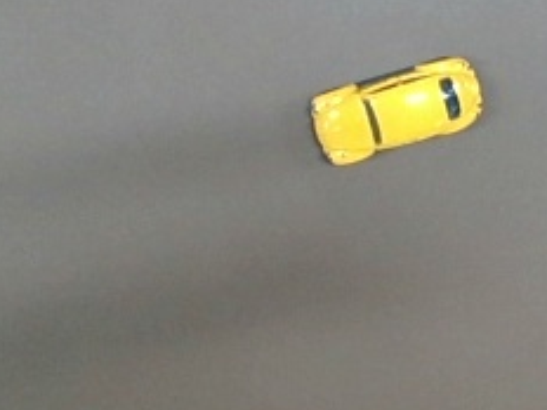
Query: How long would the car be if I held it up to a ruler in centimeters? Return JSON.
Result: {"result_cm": 11.0}
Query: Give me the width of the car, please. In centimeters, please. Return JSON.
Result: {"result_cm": 4.4}
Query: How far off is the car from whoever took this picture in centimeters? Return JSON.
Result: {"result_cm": 56.1}
